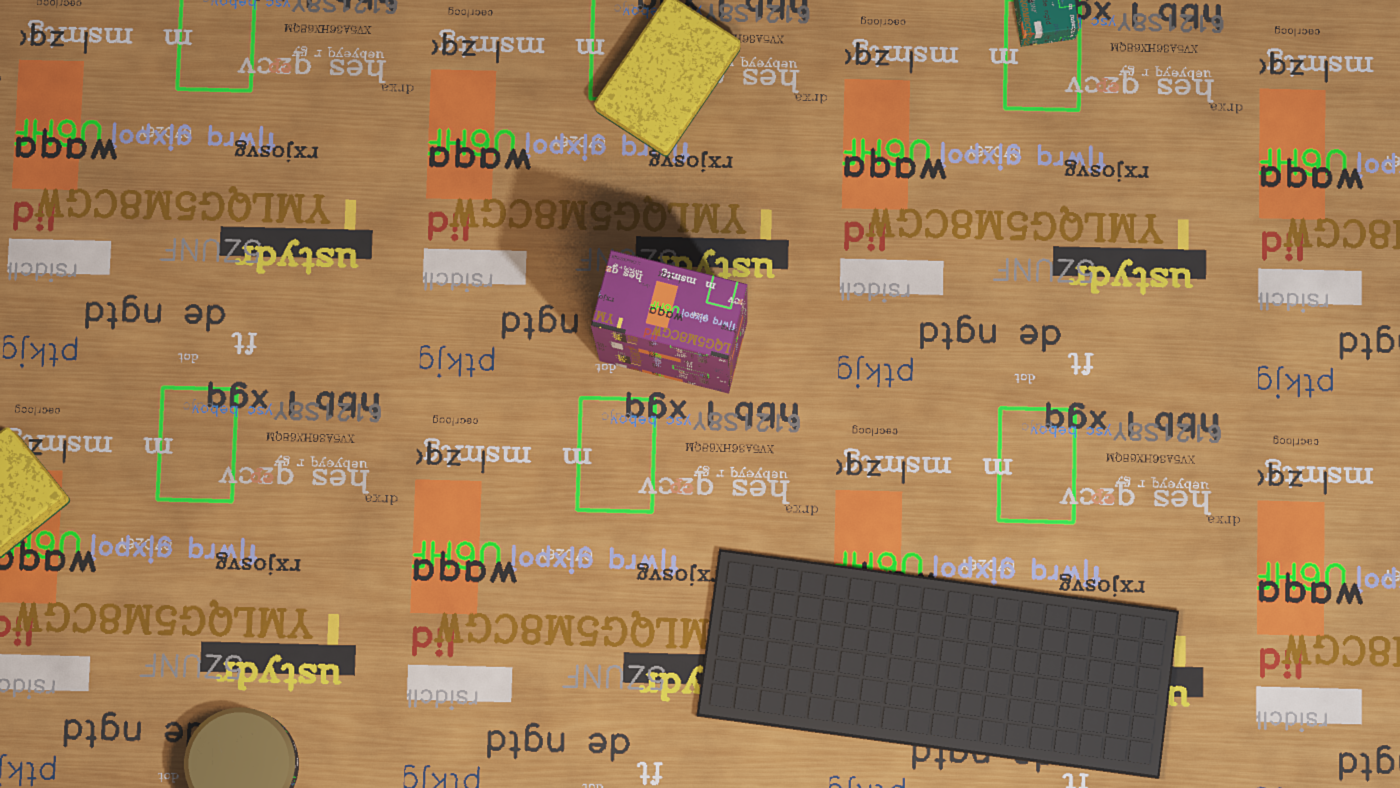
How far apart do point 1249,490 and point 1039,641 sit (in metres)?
0.204

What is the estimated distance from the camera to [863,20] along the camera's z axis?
3.001m

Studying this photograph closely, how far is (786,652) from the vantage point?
291.0 centimetres

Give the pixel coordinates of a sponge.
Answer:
(667, 76)

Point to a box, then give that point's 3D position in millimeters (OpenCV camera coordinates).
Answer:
[670,321], at (-22, -54, 2794)

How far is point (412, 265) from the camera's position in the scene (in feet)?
9.764

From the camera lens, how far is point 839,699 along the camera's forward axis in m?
2.907

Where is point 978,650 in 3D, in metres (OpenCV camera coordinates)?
(0.214, 0.197, 2.908)

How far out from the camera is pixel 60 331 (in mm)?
2972

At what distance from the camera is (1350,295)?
2.963 m

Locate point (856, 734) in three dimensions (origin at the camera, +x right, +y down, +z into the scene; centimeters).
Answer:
(12.0, 26.1, 290.3)

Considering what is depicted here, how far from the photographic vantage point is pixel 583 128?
117.75 inches

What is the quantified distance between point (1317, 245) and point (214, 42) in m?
0.886

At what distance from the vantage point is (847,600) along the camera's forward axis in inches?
114.90

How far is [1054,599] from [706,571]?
270 millimetres

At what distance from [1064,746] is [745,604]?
268 mm
